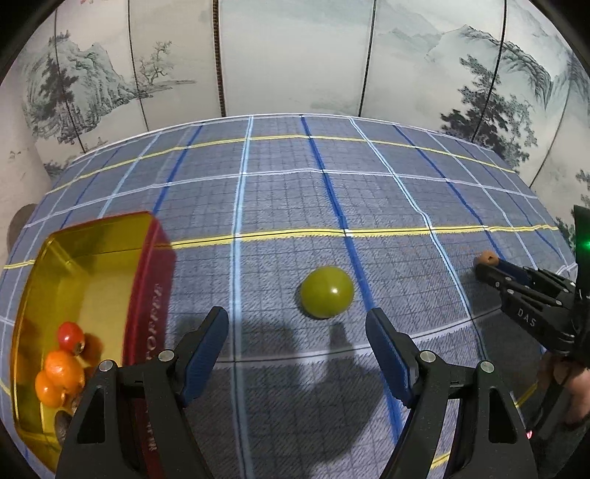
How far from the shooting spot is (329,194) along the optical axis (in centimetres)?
24.9

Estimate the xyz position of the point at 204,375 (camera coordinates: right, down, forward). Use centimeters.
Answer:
(-3.5, 4.9, 7.3)

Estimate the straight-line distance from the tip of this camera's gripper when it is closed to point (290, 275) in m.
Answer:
0.055

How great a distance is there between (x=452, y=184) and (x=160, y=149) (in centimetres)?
50.5

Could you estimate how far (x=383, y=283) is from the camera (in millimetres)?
181

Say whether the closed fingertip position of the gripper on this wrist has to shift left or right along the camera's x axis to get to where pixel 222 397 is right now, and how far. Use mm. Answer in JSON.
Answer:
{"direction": "left", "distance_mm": 49}

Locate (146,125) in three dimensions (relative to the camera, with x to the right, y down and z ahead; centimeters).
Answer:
(-71.8, -59.7, 80.1)

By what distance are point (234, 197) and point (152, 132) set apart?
1.207ft

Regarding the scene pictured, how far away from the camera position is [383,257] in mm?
198

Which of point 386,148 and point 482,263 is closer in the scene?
point 482,263

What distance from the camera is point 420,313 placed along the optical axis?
6.42 inches

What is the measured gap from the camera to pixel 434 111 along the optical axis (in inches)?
24.15

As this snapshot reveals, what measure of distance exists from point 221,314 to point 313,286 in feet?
0.214

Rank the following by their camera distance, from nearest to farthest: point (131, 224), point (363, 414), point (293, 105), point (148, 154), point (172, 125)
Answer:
point (363, 414)
point (131, 224)
point (148, 154)
point (293, 105)
point (172, 125)

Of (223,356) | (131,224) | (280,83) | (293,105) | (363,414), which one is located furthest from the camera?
(293,105)

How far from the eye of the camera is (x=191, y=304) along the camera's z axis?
0.163 m

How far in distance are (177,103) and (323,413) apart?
3.337 ft

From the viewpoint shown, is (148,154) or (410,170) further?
(148,154)

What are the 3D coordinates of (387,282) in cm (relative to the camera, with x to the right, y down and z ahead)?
(7.8, 2.9, 18.1)

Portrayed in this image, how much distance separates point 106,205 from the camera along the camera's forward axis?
23.9 centimetres

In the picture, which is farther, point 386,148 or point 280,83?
point 280,83

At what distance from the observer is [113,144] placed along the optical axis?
38.3cm

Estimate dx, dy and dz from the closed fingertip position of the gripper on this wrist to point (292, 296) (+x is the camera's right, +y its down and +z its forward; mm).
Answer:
(-2, 2, 42)

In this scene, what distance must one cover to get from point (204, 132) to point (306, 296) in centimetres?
38.1

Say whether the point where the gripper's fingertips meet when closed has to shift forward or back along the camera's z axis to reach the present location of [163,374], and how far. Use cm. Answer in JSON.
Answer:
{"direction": "back", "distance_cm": 7.2}

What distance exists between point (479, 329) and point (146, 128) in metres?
1.302

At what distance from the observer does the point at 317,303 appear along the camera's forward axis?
5.64 inches
